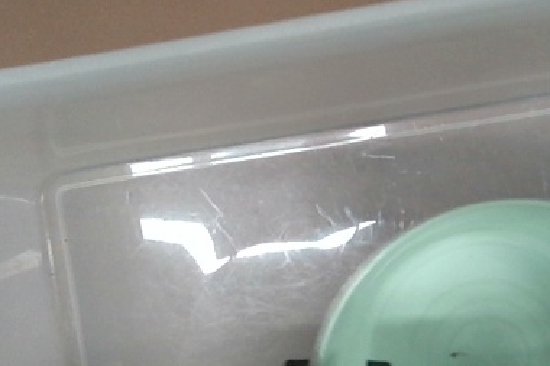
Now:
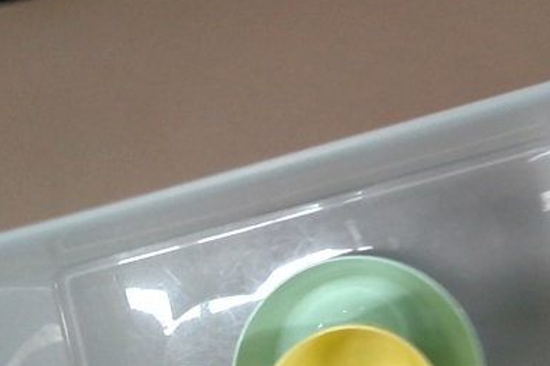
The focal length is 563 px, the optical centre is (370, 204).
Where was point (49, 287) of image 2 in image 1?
[33, 199]
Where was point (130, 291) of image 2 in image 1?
[147, 221]
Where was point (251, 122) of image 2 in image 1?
out of view
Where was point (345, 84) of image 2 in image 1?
out of view
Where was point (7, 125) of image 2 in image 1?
out of view
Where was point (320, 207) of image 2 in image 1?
[441, 126]
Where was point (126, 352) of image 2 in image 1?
[136, 305]
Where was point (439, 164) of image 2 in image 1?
out of view
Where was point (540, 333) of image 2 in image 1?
out of view
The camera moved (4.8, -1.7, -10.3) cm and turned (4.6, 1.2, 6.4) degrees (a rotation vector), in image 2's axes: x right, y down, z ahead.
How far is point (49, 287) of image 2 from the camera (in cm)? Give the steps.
In image 1: (33, 199)
Lens distortion: small
Corrected for the turn = (33, 199) rotated by (-4.6, -1.2, -6.4) degrees = (19, 283)
Shift in x = 19 - 49 = -30 px
Pixels from centre = 19 - 370 = -351 px
Depth = (focal length * move right - pixels from centre * move ahead) / shift = (563 * 4.8 - (-351) * (-10.3)) / (-30) = (2702.4 - 3615.3) / (-30) = -912.9 / (-30) = 30.4 cm
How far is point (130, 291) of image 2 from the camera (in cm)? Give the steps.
In image 1: (147, 221)
Lens distortion: small
Corrected for the turn = (147, 221) rotated by (-4.6, -1.2, -6.4) degrees = (137, 293)
Shift in x = 137 - 130 = 7 px, too small to triangulate
Depth ≈ 31.9 cm
